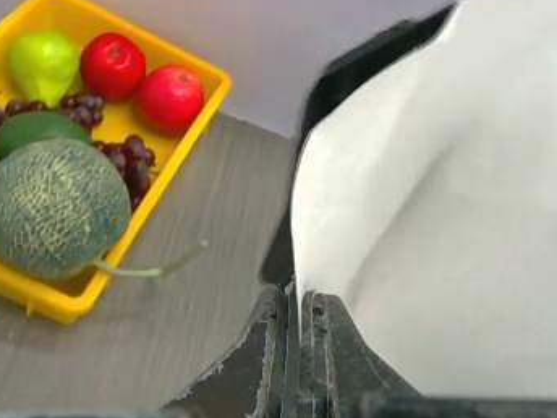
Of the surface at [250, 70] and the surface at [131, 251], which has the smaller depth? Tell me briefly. The surface at [131, 251], I think.
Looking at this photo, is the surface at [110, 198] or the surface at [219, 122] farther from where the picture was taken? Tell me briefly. The surface at [219, 122] sits farther back.
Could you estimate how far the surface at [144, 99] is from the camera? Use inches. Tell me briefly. Around 29.2in.
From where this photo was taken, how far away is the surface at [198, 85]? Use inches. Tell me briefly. Close to 29.6in.
